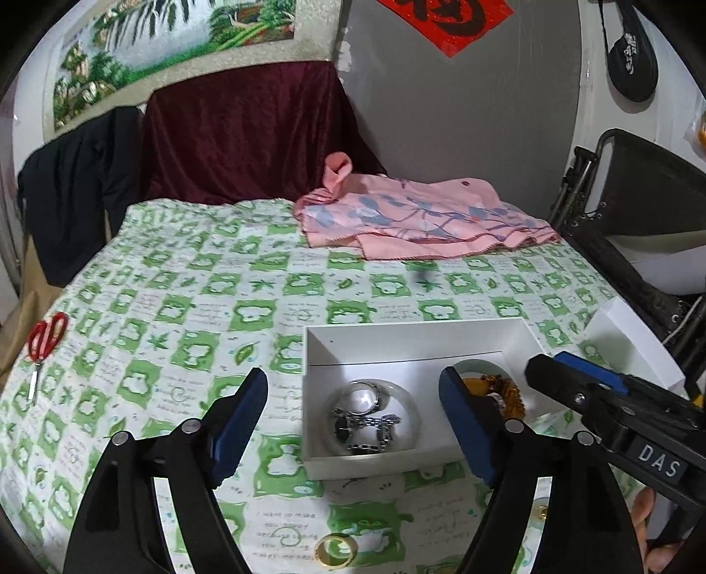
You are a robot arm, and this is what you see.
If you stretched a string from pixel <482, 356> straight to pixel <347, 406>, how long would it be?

5.1 inches

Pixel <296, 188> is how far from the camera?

18.5 inches

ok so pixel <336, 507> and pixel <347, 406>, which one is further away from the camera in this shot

pixel <347, 406>

